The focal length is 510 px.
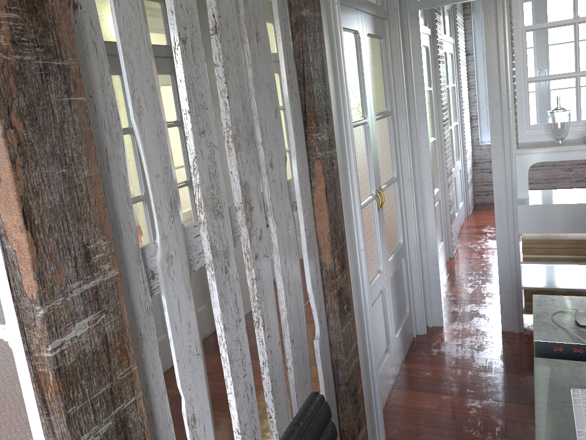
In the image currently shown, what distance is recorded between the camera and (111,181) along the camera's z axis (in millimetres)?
1038

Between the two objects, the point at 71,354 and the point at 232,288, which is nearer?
the point at 71,354

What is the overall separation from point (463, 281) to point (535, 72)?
1.84 meters

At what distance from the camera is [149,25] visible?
4625 mm

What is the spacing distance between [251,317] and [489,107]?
2398mm

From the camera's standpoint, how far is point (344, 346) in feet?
7.06

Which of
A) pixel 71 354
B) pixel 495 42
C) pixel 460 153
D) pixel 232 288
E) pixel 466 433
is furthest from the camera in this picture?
pixel 460 153

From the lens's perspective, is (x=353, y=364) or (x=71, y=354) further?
(x=353, y=364)

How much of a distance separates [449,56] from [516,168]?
285 centimetres

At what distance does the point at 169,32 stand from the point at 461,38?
3.99 meters

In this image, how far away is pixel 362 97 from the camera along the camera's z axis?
2659 mm

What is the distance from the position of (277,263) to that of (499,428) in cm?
159

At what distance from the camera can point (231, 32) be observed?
4.79 feet

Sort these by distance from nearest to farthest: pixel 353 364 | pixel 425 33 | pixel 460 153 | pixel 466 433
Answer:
1. pixel 353 364
2. pixel 466 433
3. pixel 425 33
4. pixel 460 153

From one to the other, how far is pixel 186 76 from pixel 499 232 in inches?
104

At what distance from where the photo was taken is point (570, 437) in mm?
1360

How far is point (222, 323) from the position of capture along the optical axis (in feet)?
4.61

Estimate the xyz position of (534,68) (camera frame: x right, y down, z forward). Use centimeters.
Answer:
(158, -99, 330)

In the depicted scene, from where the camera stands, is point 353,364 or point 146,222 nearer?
point 353,364

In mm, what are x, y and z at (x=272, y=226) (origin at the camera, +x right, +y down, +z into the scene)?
(-67, 20, 1696)

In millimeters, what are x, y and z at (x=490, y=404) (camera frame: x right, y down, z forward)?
(1030, 958, 2738)

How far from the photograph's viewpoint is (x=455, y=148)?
5841 mm

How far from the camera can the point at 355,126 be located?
2.52m
